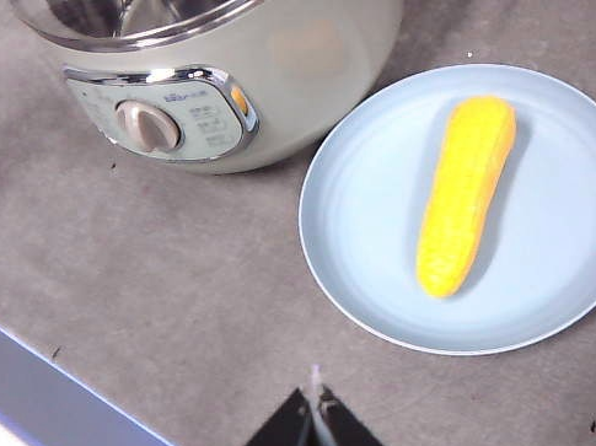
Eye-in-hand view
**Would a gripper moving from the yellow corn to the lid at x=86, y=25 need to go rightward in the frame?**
no

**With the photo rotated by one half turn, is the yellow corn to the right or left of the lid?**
left

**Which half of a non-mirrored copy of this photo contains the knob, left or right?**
left

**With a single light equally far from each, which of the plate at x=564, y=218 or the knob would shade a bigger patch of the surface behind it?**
the plate

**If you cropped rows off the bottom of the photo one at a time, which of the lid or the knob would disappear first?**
the knob

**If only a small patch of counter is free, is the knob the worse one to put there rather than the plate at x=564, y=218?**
no

